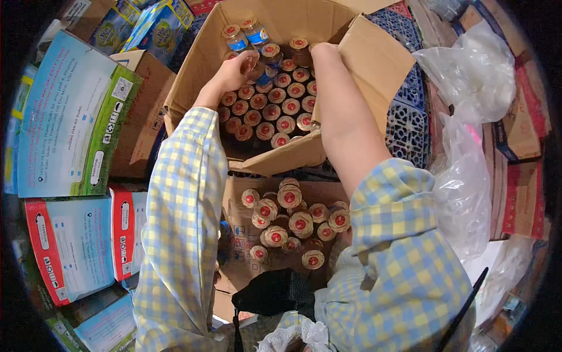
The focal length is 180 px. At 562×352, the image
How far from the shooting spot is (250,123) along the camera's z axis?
45.1cm

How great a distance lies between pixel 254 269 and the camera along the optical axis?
50.4 cm

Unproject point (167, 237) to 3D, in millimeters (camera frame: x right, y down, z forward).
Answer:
(-117, 62, 150)

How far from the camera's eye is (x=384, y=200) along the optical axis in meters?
0.111

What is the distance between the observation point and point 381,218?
10.8 cm

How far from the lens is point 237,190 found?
0.518 metres

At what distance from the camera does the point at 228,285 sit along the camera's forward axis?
51.4 centimetres

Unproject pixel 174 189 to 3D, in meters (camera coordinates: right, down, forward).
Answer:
(-0.122, 0.015, 0.179)

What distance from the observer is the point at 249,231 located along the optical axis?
51.3 cm

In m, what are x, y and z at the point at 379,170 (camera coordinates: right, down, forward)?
(0.071, -0.004, 0.118)

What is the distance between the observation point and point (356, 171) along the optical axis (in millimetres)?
141

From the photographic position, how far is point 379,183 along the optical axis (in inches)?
4.59
